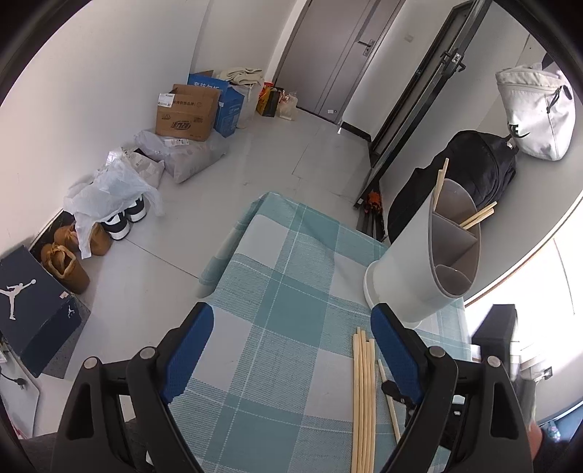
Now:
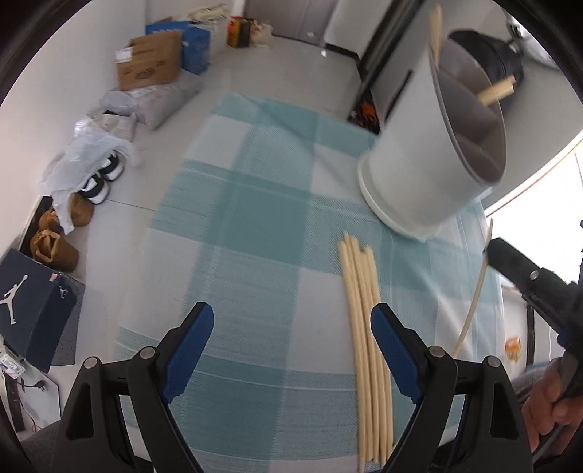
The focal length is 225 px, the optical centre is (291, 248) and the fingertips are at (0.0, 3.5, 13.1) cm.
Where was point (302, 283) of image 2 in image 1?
[318, 359]
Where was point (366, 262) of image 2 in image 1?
[369, 349]
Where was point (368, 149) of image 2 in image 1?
[373, 262]
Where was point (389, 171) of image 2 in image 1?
[387, 284]
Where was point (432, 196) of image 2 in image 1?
[415, 305]
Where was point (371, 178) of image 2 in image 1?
[373, 286]
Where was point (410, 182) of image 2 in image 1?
[401, 294]
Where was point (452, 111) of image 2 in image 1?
[439, 241]
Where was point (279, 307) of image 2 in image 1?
[302, 373]
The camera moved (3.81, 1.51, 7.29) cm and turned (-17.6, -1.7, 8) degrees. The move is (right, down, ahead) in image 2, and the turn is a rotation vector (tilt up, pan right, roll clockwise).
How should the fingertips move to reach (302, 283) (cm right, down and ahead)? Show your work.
Match in image 1: (318, 359)
Lens distortion: too large to triangulate
Estimated depth ≈ 15.9 cm
Right of the camera = (x - centre x) * depth / focal length = (302 - 291) * 15.9 / 225 = 0.8 cm
Down from the camera = (y - centre y) * depth / focal length = (283 - 248) * 15.9 / 225 = 2.5 cm
From the fingertips = (right, down, depth) - fingertips = (0.8, 2.5, 15.9) - (0.0, 3.5, 13.1) = (0.8, -1.0, 2.8) cm
Is that point where the fingertips would close? no
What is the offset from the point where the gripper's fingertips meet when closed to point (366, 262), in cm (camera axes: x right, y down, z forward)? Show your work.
Match in image 1: (369, 349)
Lens distortion: large, but it mostly cancels out here
With the camera's turn undone = (369, 349) rotated by (17.6, 1.7, -8) degrees = (378, 264)
Shift in x = 378 - 366 = 12 px
Pixels from centre = 378 - 291 = 87 px
Depth = (focal length * move right - pixels from centre * move ahead) / shift = (225 * 3.81 - 87 * 7.29) / 12 = (857.25 - 634.23) / 12 = 223.02 / 12 = 18.6 cm
Right of the camera ≈ 6.5 cm
Down from the camera ≈ 1.2 cm
From the fingertips = (right, down, depth) - fingertips = (6.5, 1.2, 18.6) - (0.0, 3.5, 13.1) = (6.5, -2.3, 5.5) cm
Is that point where the fingertips would close? no
